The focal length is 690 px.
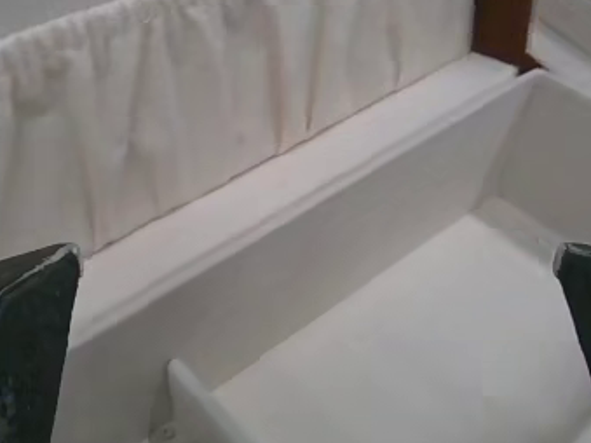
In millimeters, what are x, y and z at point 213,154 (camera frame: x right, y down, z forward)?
(-22, -18, 186)

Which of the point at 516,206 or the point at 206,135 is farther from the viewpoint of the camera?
the point at 516,206

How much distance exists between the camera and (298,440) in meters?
0.189

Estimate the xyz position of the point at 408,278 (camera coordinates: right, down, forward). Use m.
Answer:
(0.038, 0.019, 0.233)

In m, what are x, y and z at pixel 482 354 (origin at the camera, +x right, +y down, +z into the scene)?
(0.056, 0.040, 0.212)

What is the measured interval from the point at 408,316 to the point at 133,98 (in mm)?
112

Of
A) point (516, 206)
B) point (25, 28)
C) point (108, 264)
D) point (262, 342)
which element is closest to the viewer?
point (25, 28)

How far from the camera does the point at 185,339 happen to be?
0.177 metres

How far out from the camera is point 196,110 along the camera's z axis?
0.177 m

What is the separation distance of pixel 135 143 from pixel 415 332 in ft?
0.348

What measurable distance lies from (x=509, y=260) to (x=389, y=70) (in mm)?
77

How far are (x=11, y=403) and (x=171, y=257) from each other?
0.318 ft

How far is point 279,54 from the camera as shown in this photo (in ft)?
0.621

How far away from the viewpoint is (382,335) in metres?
0.216

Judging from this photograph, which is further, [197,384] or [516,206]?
[516,206]

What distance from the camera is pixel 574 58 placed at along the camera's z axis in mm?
314

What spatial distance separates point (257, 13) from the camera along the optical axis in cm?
17.9

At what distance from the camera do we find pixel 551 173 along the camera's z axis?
0.772 ft

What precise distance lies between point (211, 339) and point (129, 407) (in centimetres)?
2.7

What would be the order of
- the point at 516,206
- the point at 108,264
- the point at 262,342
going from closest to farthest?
1. the point at 108,264
2. the point at 262,342
3. the point at 516,206

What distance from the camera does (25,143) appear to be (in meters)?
0.147

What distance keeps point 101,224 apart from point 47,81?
3.9 cm

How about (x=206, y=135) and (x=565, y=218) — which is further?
(x=565, y=218)
